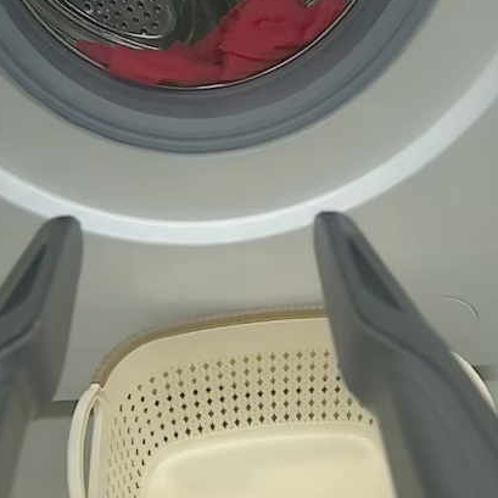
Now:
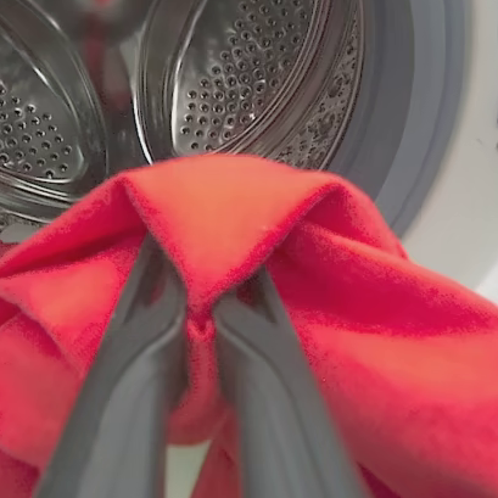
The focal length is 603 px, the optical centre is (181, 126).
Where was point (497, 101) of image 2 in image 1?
out of view
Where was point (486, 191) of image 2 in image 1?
out of view
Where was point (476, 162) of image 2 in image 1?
out of view
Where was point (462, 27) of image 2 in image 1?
out of view
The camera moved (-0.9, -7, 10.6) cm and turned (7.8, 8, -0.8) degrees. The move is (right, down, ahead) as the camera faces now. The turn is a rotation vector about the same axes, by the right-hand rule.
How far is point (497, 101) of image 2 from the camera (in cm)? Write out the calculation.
Match in image 1: out of view, so can't triangulate
Depth ≈ 26.6 cm
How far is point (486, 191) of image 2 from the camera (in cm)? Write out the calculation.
Match in image 1: out of view, so can't triangulate
Depth ≈ 28.6 cm
